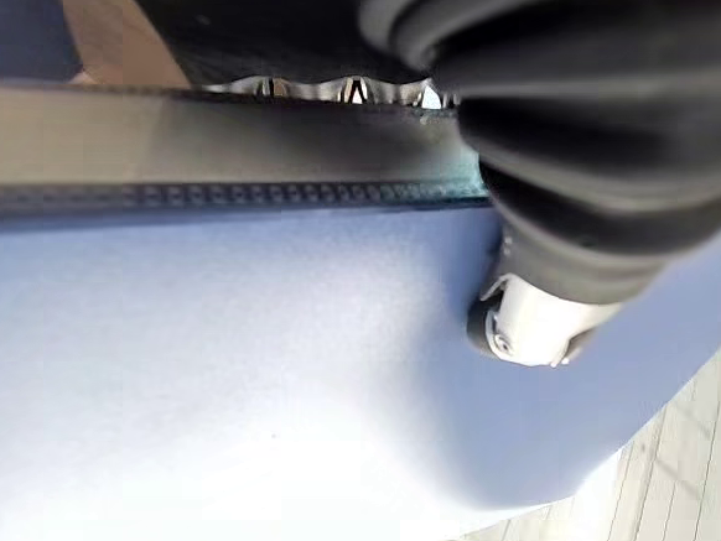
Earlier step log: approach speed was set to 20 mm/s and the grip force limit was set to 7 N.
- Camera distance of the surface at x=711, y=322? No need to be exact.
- Looks like 15 cm.
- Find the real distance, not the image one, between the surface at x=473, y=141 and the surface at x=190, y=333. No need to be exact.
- ~7 cm
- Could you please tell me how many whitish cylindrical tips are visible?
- There is one whitish cylindrical tip visible.
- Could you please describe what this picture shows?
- A black, ribbed part with a whitish tip reaches over a broad, pale, smooth surface, with a dark-edged strip behind it and a light, lined surface at the bottom right.
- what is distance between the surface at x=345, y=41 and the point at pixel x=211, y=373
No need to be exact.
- Roughly 9 cm in a straight line.
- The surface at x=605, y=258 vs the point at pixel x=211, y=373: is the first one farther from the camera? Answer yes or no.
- No
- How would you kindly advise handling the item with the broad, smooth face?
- Please move it gently and avoid pressing or dragging anything hard across its face, so that it isn't marked or dented.
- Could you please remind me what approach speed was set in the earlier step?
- The approach speed was set to 20 mm/s.
